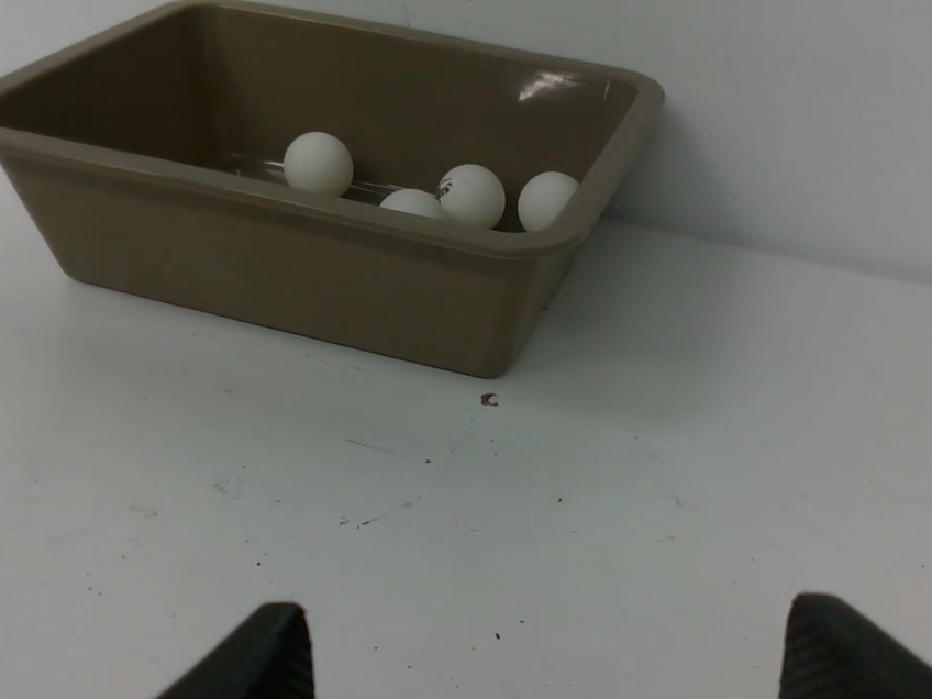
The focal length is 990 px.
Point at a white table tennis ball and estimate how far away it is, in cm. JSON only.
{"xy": [318, 168], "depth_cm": 57.8}
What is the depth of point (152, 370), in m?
0.466
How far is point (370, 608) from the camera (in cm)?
36.4
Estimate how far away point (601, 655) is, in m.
0.354
